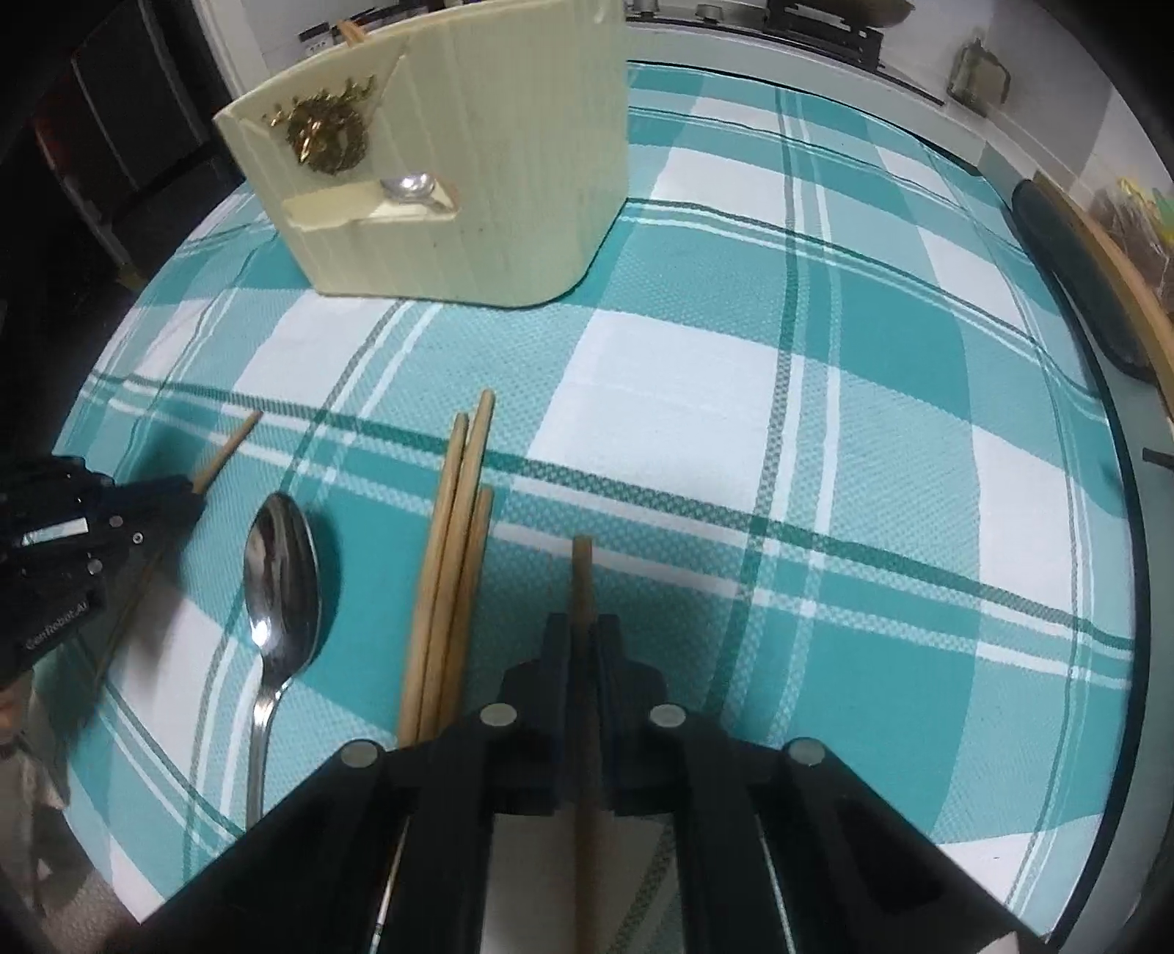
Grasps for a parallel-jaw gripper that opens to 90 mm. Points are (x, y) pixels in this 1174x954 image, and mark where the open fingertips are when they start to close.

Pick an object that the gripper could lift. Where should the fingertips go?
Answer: [[241, 591], [365, 573]]

